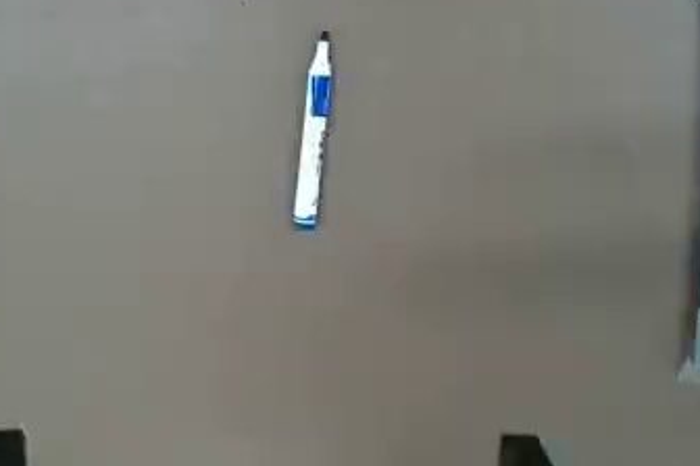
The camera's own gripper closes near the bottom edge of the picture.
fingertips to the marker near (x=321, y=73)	419 millimeters
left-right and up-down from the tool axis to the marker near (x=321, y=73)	right 9 millimeters; up 75 millimeters
